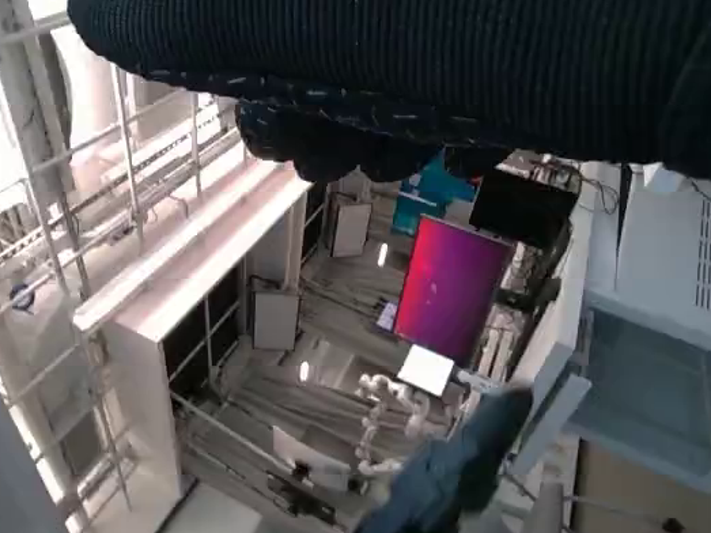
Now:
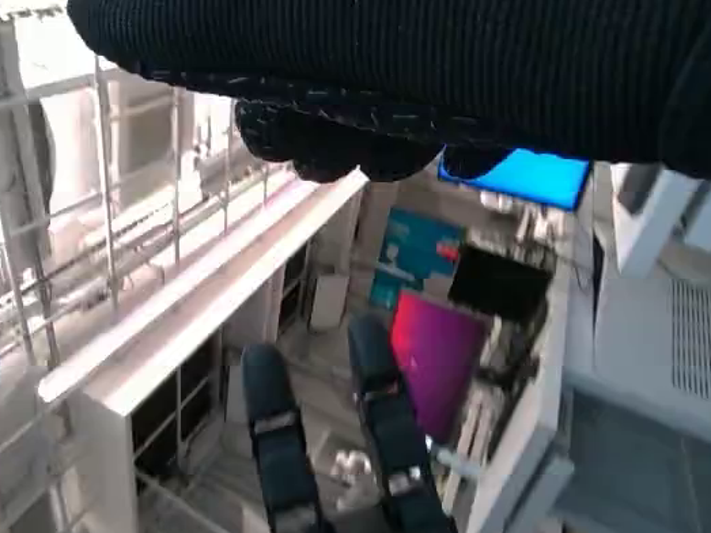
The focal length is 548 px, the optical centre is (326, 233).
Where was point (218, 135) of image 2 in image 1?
hidden
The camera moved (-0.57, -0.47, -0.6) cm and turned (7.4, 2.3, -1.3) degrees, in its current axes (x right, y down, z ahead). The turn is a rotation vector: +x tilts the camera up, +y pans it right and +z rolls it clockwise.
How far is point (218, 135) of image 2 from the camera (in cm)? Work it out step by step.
Same point in image 1: hidden, so can't triangulate
Depth by eye ≈ 366.6 cm
